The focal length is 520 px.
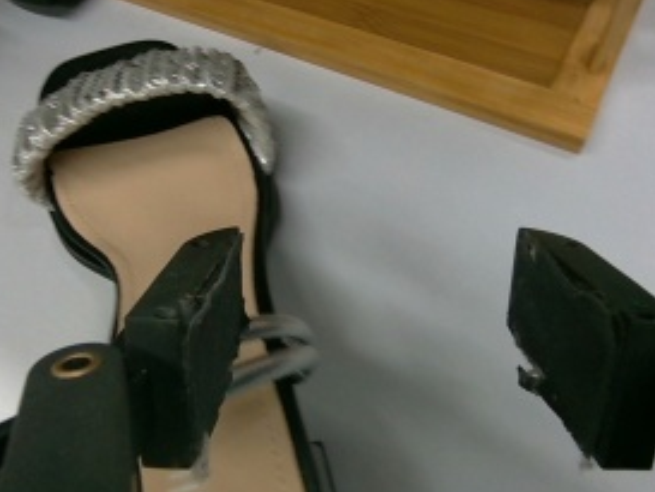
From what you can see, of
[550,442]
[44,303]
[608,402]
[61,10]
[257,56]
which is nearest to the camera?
[608,402]

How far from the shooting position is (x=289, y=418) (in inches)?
4.93

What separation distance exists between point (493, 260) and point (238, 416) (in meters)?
0.110

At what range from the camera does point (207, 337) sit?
2.99 inches

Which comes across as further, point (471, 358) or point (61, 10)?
point (61, 10)

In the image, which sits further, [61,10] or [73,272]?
[61,10]

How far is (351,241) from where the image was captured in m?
0.199

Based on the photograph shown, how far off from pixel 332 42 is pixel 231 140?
7.3 cm

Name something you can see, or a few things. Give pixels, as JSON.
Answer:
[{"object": "ankle strap", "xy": [277, 344]}]

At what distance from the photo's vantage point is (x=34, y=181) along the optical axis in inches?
7.85

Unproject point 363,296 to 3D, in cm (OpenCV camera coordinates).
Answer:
(1.3, 1.8, 18.8)

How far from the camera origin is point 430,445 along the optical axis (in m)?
0.163

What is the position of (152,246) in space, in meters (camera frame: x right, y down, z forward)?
(-0.061, 0.000, 0.182)

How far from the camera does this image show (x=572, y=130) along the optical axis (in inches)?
7.92

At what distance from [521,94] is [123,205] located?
0.540ft

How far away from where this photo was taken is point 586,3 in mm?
239

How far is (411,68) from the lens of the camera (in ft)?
0.738

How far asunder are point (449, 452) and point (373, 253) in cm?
7.3
